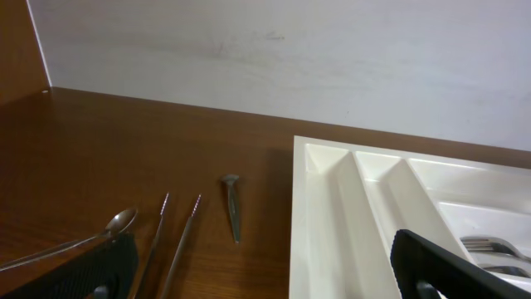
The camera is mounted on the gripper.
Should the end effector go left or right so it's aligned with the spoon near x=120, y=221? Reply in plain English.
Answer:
For alignment with the spoon near x=120, y=221, the direction of travel is left.
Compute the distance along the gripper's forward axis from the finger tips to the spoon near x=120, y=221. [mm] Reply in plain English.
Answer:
Along the gripper's pointing direction, the spoon near x=120, y=221 lies ahead of the fingertips by 167 millimeters.
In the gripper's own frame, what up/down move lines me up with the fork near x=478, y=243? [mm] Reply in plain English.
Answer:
In gripper coordinates, the vertical correction needed to align with the fork near x=478, y=243 is 179 millimeters down.
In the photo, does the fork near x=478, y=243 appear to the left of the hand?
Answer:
No
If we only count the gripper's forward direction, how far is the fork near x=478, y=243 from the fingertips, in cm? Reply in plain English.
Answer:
Measured along the approach axis, the fingertips are short of the fork near x=478, y=243 by 17.7 centimeters.
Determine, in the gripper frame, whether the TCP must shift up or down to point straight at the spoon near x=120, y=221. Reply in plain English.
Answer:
In the tool frame, the vertical direction toward the spoon near x=120, y=221 is down.
